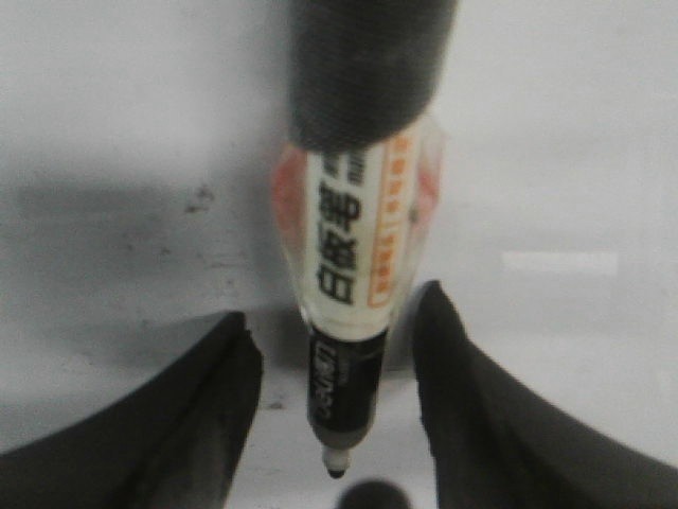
distant one of the spot at pixel (486, 20), the spot at pixel (165, 294) ... the spot at pixel (165, 294)
closest to lens, the spot at pixel (212, 279) or the spot at pixel (644, 115) ... the spot at pixel (644, 115)
more distant of the spot at pixel (561, 103) / the spot at pixel (274, 374) ... the spot at pixel (274, 374)
